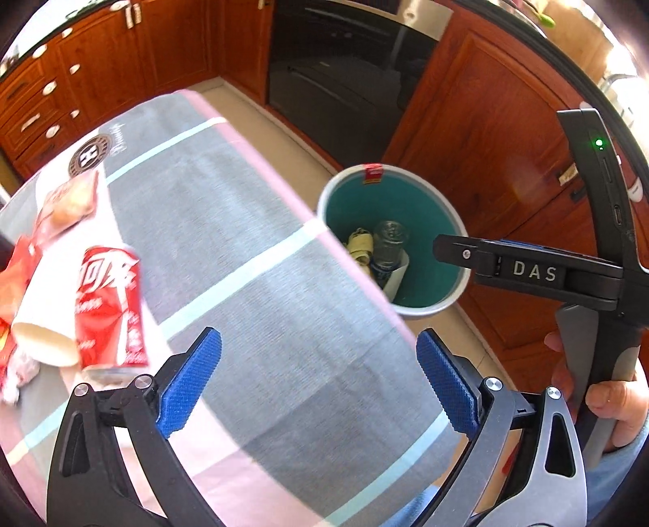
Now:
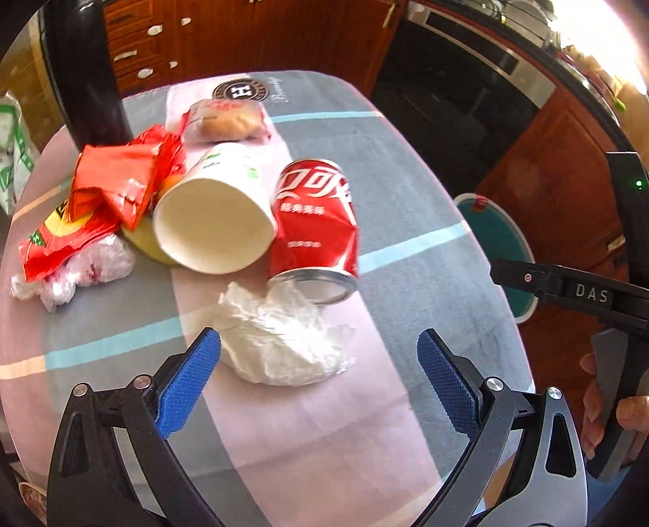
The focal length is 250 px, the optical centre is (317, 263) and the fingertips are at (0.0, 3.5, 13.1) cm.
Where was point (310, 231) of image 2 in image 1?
[90, 329]
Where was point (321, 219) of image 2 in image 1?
[96, 314]
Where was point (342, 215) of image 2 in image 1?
[113, 302]
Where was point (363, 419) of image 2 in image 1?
[207, 470]
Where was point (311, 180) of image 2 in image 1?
[88, 274]
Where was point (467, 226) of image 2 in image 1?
[322, 223]
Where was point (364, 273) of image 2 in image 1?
[174, 335]
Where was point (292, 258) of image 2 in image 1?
[81, 358]
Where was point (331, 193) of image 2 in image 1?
[103, 282]
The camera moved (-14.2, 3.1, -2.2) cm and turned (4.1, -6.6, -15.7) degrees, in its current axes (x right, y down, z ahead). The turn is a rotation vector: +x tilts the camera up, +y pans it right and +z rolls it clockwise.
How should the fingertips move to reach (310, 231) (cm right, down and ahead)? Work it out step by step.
Match in image 1: (90, 329)
Lens distortion: too large to triangulate
Estimated depth ≈ 14.7 cm
Right of the camera = (x - centre x) * depth / focal length = (310 - 317) * 14.7 / 250 = -0.4 cm
Down from the camera = (y - centre y) * depth / focal length = (231 - 263) * 14.7 / 250 = -1.9 cm
From the fingertips = (right, down, depth) - fingertips = (-0.4, -1.9, 14.7) - (0.0, 3.5, 13.1) = (-0.4, -5.4, 1.6) cm
Between the fingers? no
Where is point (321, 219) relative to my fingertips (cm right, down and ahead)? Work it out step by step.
Match in image 1: (96, 314)
Lens distortion: too large to triangulate
Estimated depth ≈ 15.3 cm
Right of the camera = (x - centre x) * depth / focal length = (321 - 317) * 15.3 / 250 = 0.2 cm
Down from the camera = (y - centre y) * depth / focal length = (219 - 263) * 15.3 / 250 = -2.7 cm
From the fingertips = (right, down, depth) - fingertips = (0.2, -2.7, 15.3) - (0.0, 3.5, 13.1) = (0.2, -6.2, 2.2) cm
Between the fingers? no
